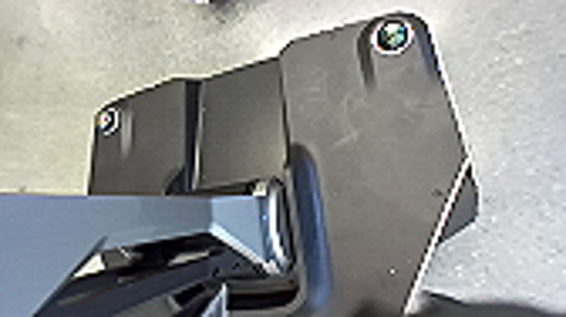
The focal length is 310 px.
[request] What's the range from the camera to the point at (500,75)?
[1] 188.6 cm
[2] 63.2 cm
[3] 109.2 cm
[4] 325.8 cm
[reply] 2
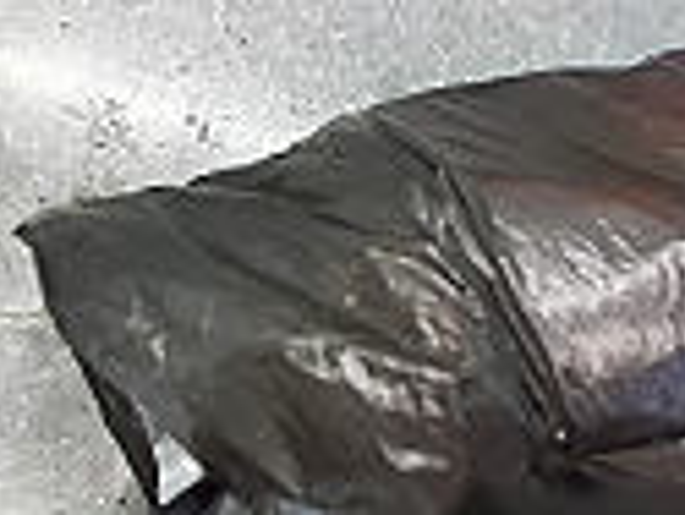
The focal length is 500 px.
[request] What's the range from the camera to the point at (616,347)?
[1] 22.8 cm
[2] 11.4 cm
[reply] 2
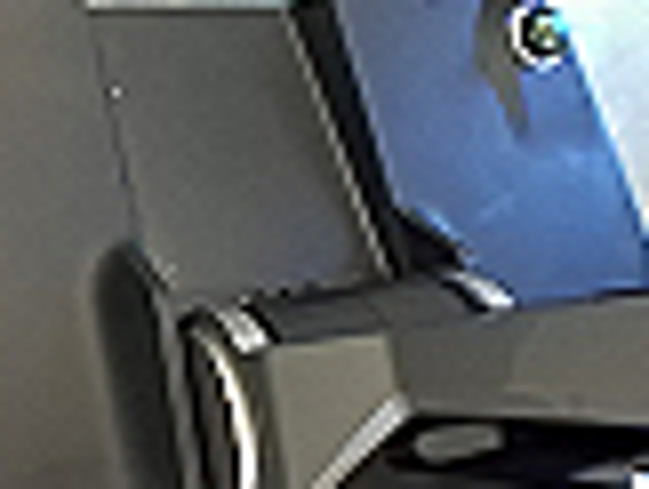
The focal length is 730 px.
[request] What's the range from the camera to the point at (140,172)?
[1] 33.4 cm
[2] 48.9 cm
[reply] 2
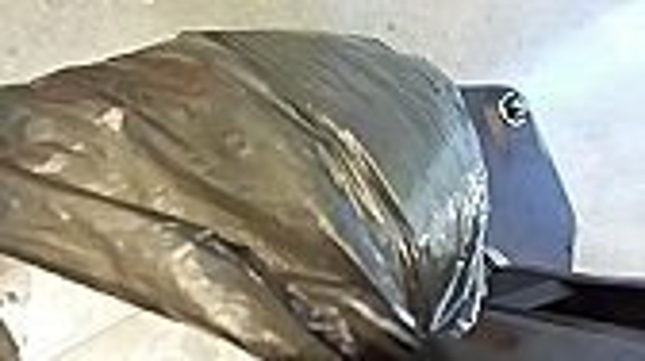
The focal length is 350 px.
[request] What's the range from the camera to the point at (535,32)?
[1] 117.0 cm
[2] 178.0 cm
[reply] 1
